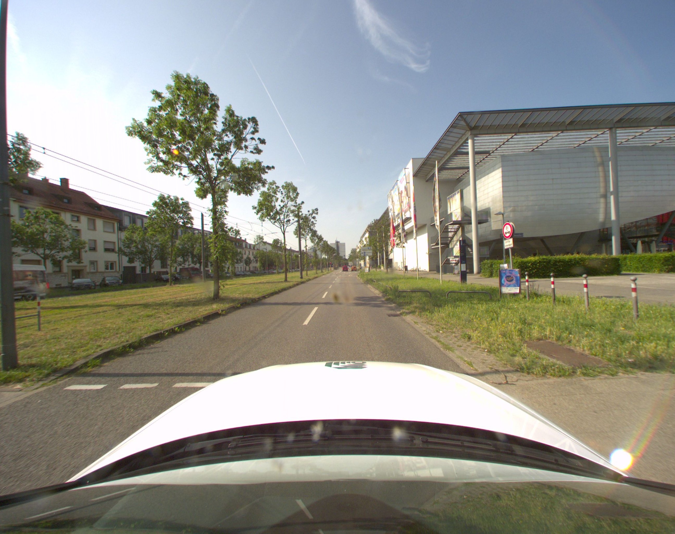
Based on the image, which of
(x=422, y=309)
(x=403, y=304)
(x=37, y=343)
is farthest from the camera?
(x=403, y=304)

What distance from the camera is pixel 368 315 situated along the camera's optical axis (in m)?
8.04

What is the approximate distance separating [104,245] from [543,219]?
6157cm

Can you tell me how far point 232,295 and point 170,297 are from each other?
3.63 metres

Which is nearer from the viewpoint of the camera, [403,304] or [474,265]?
[403,304]

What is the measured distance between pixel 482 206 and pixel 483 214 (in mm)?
3165

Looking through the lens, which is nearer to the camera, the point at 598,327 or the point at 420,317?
the point at 598,327

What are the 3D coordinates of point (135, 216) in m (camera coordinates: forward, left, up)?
(46.24, 37.79, 8.93)

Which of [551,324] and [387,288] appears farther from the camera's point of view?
[387,288]

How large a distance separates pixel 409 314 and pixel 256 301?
6.90m

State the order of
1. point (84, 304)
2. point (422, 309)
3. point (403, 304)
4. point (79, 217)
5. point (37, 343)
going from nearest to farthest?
point (37, 343) → point (422, 309) → point (403, 304) → point (84, 304) → point (79, 217)

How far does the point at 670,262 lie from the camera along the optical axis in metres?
18.3

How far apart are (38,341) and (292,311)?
588 cm

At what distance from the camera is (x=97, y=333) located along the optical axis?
5635mm

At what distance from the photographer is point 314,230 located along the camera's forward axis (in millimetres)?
36686

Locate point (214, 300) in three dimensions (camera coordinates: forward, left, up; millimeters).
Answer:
(10151, 5138, -1382)

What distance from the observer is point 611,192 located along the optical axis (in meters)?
29.0

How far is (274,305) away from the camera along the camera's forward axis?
1042 cm

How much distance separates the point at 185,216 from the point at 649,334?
28594 millimetres

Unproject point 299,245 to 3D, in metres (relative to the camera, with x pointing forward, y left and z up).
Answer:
(30.05, 5.11, 2.32)

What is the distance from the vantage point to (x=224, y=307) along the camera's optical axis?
29.6 feet

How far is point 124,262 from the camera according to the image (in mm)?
43083

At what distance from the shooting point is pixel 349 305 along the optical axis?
998cm
